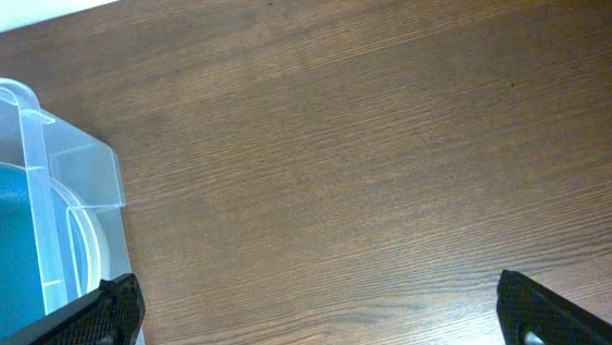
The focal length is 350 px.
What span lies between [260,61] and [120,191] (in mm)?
206

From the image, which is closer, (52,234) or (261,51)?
(52,234)

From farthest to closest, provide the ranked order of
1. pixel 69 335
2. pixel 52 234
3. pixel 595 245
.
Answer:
pixel 595 245 → pixel 52 234 → pixel 69 335

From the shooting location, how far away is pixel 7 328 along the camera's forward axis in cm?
33.7

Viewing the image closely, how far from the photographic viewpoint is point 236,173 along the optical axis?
1.246 feet

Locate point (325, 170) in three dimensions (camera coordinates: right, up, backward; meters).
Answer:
(0.021, 0.002, -0.375)

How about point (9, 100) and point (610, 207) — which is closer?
point (9, 100)

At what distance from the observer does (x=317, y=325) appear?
35.4 centimetres

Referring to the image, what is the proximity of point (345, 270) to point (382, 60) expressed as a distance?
230mm

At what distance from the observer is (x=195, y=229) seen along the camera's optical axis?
37.4 centimetres

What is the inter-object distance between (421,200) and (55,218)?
0.32 m

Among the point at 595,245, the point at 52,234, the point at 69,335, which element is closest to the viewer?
the point at 69,335

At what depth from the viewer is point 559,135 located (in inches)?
14.39

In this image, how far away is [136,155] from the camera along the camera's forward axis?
0.39m

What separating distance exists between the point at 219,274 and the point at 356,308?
0.14 meters

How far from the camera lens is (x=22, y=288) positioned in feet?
1.12

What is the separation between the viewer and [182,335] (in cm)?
36.0

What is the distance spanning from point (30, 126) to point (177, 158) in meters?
0.15

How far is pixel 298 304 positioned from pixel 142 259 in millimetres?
169

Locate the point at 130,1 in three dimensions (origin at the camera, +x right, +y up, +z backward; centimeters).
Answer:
(-20.9, 20.4, -41.6)

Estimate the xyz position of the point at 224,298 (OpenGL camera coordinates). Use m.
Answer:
(-0.083, -0.128, -0.363)

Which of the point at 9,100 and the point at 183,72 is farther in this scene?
the point at 183,72

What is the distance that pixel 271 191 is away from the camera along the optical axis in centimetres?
37.5
